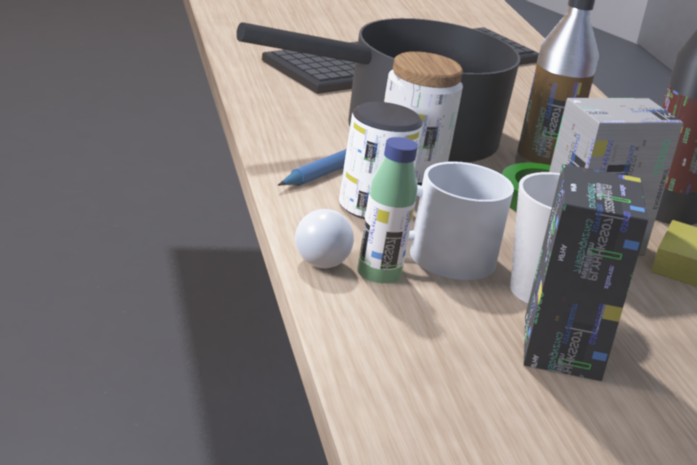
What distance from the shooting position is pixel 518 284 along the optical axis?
1151 millimetres

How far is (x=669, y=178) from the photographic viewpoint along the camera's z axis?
1.341 metres

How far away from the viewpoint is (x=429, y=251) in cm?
117.0

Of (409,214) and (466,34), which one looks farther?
(466,34)

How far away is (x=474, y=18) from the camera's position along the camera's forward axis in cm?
199.3

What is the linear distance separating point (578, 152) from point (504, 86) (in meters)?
0.232

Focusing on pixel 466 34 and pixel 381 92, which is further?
pixel 466 34

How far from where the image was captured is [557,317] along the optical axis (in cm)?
102.1

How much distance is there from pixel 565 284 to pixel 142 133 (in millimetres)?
2071

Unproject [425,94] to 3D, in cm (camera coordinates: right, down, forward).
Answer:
(8.4, -15.0, 128.7)

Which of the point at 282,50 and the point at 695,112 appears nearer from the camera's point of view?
the point at 695,112

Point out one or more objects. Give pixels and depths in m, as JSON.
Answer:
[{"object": "bottle", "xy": [389, 213], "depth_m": 1.109}, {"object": "marker", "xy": [315, 169], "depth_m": 1.318}]

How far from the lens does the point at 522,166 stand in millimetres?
1390

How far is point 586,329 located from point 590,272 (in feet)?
0.180

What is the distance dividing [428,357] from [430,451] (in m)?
0.134

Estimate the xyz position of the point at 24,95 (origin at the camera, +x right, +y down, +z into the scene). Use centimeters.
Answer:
(-82.9, -35.0, 304.1)

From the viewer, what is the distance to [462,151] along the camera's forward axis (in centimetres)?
142.5

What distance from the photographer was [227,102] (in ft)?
4.925
